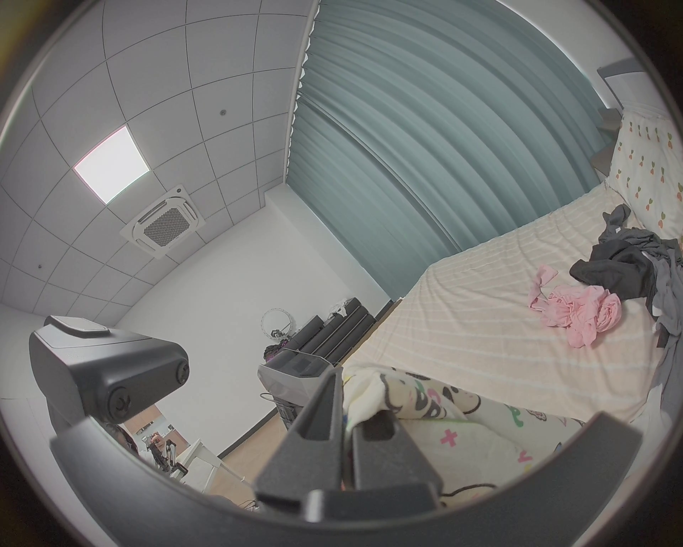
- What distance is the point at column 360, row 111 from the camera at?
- about 136.5 cm
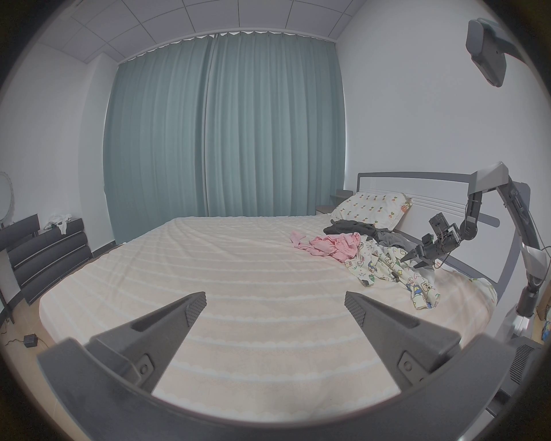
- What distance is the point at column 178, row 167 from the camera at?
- about 145.7 cm
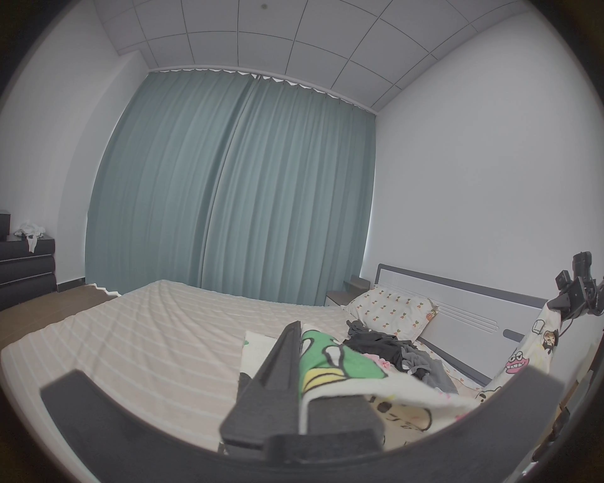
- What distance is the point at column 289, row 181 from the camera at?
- about 158.2 cm
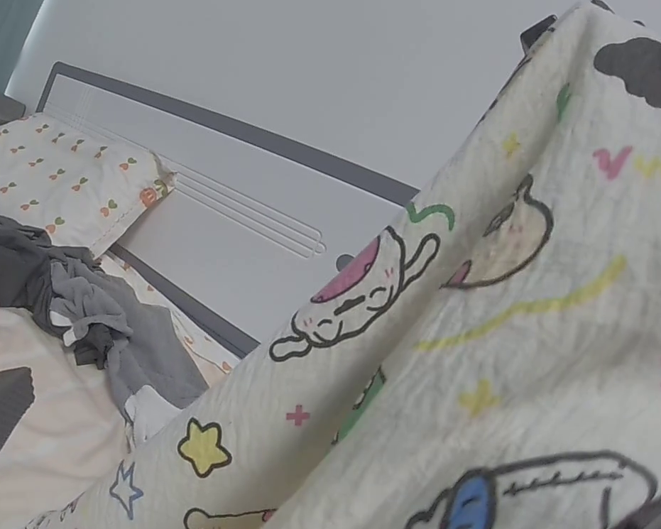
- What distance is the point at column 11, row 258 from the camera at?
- about 41.7 cm
